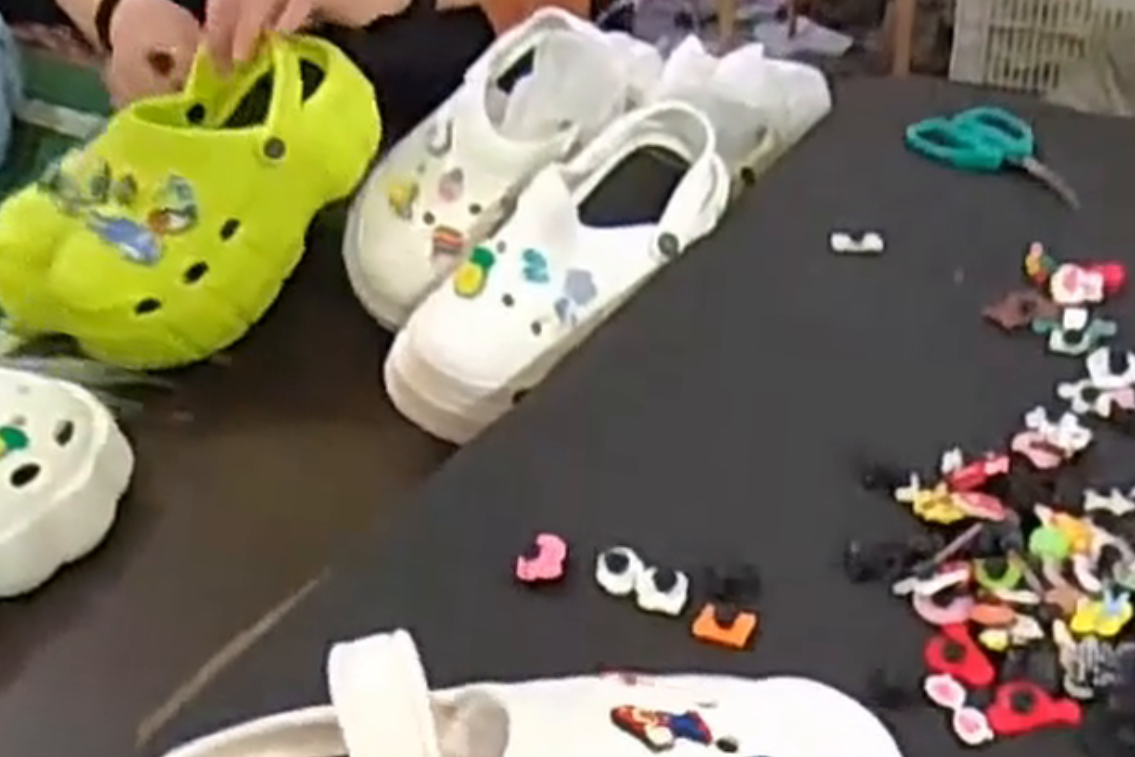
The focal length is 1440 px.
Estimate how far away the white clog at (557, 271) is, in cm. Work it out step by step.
Edge pixels: (391, 402), (710, 122)
True span across the view ≈ 26.3 cm
Apparent span = sqrt((710 - 391)^2 + (402 - 122)^2) = 424 px
Distance from the camera = focal length * true span / apparent span = 1440 * 26.3 / 424 = 89.3 cm
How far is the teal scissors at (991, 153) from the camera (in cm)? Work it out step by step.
Edge pixels: (904, 140), (1078, 197)
True span across the view ≈ 12.7 cm
Apparent span = sqrt((1078 - 904)^2 + (197 - 140)^2) = 183 px
Distance from the camera = focal length * true span / apparent span = 1440 * 12.7 / 183 = 99.9 cm
